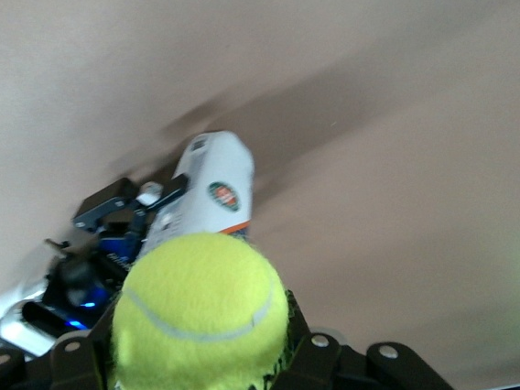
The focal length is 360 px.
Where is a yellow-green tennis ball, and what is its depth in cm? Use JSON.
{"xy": [201, 315], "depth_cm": 9.7}
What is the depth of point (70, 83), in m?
0.352
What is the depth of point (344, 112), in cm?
35.2
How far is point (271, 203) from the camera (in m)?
0.424
